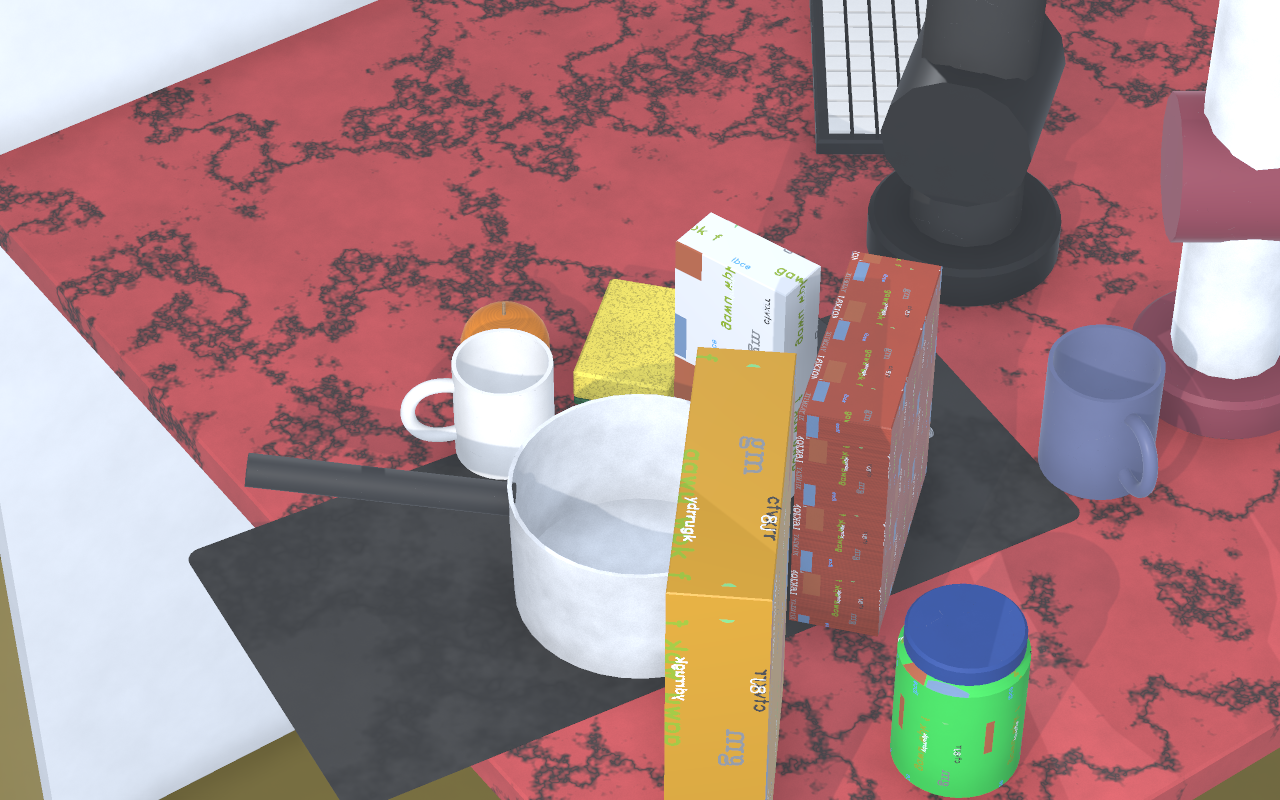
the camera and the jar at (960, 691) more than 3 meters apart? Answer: no
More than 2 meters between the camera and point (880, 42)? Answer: yes
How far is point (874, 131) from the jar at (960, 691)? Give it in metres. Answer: 0.66 meters
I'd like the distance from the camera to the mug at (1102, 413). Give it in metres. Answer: 2.29 meters
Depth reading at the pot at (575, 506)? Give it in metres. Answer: 2.33 meters
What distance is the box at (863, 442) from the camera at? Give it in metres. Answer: 2.14 meters
